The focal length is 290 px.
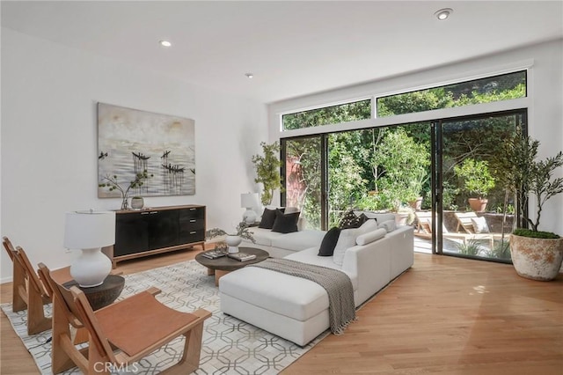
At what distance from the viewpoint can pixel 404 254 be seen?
13.3ft

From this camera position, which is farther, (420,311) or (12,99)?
(12,99)

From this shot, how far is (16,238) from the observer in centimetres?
383

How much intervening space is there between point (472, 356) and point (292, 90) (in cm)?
538

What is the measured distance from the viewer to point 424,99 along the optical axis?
5238mm

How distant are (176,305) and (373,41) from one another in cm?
416

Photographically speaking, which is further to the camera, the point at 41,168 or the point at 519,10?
the point at 41,168

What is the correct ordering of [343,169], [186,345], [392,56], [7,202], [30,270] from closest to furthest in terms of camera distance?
1. [186,345]
2. [30,270]
3. [7,202]
4. [392,56]
5. [343,169]

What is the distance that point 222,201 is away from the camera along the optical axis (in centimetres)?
642

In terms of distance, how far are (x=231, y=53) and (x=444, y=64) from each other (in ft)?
11.5

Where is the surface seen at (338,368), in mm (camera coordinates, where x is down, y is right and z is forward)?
(1272, 399, 2064)

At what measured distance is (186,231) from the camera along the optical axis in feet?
17.4

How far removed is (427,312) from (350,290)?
89 cm

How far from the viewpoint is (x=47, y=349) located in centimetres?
230

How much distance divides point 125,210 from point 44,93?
1926mm

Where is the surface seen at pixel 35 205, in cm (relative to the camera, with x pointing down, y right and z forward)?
(24, -333, 398)

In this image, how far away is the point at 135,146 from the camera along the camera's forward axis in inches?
197

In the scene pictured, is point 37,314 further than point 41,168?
No

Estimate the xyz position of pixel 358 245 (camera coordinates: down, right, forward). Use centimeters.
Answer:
(61, 82, 311)

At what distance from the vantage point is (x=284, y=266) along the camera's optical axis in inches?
119

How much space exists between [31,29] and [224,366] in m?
4.64

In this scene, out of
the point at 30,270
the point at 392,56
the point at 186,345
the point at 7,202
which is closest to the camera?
the point at 186,345

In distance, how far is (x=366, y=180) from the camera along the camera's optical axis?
6.15 meters
